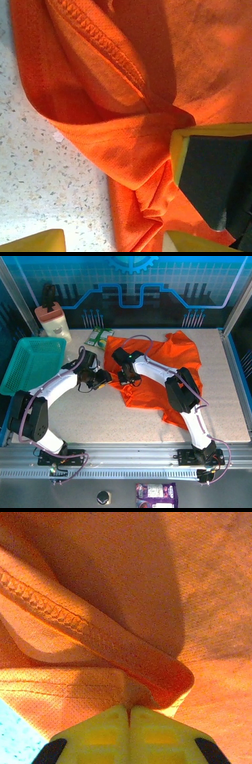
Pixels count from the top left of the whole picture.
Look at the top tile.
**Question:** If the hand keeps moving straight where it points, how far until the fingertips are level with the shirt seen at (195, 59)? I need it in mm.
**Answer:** 164 millimeters or so.

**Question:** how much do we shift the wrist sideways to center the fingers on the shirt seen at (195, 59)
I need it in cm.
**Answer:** Should be 6.9 centimeters right.

